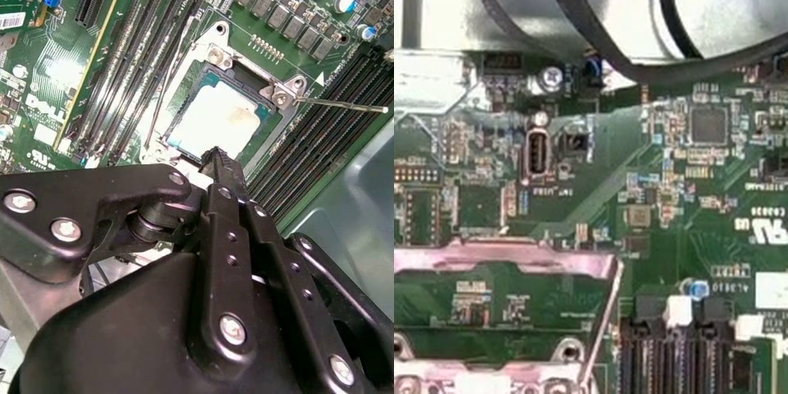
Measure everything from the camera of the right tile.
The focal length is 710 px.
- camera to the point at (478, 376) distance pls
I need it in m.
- 0.214 meters
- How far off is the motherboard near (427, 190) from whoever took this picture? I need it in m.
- 0.224 meters
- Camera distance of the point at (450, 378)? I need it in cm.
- 21.0 centimeters
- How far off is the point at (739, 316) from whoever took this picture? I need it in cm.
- 23.9 centimeters
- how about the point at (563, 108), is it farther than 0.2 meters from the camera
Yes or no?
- Yes
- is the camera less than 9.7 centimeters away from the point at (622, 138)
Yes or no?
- No
